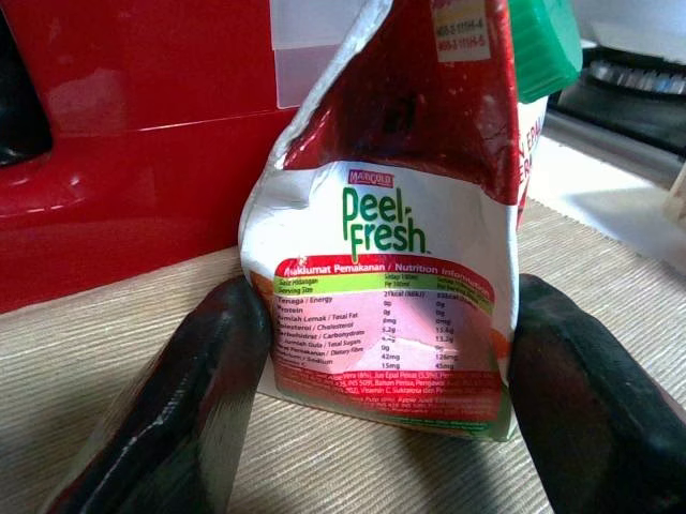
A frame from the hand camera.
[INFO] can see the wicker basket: No.
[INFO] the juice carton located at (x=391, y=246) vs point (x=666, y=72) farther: Point (x=666, y=72).
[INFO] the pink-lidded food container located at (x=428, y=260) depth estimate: Not in frame.
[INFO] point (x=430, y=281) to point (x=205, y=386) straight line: 5.1 cm.
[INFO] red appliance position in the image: (x=140, y=129)
